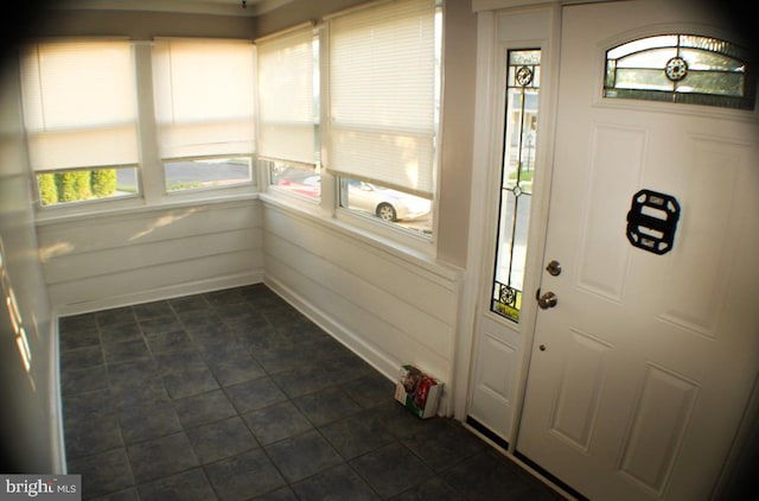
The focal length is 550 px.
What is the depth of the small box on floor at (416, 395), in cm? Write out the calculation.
Edges: (395, 382), (439, 408)
True size ≈ 29.6 cm
Size in pixels = √((439 - 395)² + (408 - 382)²) = 51 px
Distance from the camera = focal length × true size / size in pixels = 550 × 29.6 / 51 = 319.2 cm
